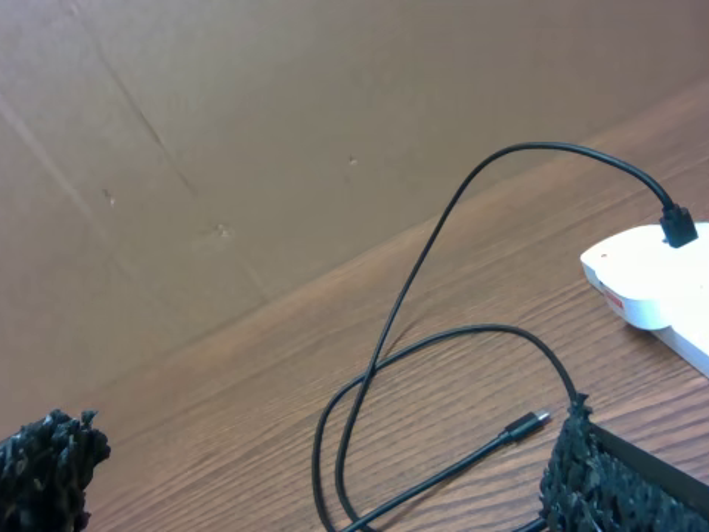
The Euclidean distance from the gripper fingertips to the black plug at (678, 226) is 10.7 inches.
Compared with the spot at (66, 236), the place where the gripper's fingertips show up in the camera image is lower.
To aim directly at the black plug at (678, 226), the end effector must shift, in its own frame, down.
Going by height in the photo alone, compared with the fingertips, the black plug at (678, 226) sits higher.
